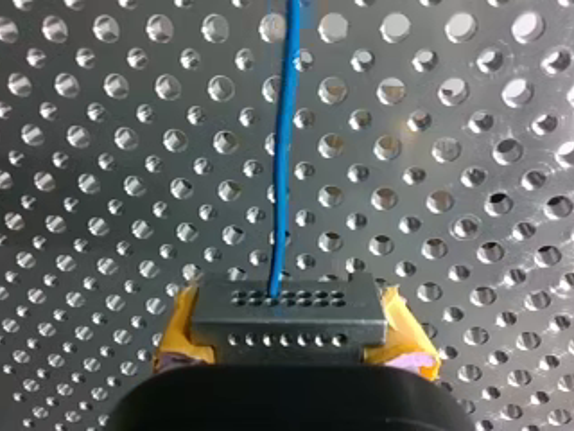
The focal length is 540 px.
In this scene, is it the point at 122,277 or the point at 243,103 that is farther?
the point at 122,277

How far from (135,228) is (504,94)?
0.152m

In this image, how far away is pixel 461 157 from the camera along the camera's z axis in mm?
191

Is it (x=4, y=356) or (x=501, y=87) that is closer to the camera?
(x=501, y=87)

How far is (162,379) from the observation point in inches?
3.23

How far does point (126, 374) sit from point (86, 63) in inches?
6.02

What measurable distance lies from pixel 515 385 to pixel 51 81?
22.5 centimetres

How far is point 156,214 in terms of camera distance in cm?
22.4

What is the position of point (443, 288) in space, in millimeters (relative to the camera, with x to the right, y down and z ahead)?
(63, 29, 216)

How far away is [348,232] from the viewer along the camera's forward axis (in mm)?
212

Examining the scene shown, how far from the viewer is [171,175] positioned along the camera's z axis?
214mm

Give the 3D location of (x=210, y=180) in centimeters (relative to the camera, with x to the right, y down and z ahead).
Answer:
(-3.0, -1.4, 21.2)

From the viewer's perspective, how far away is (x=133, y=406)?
7.9 centimetres

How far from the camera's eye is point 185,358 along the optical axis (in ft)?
0.372

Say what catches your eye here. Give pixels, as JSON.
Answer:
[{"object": "blue cable", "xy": [284, 133]}]

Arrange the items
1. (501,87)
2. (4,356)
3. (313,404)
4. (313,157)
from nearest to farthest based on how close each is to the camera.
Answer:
(313,404), (501,87), (313,157), (4,356)

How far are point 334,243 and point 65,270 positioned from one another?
0.125 metres

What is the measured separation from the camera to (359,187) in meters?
0.203
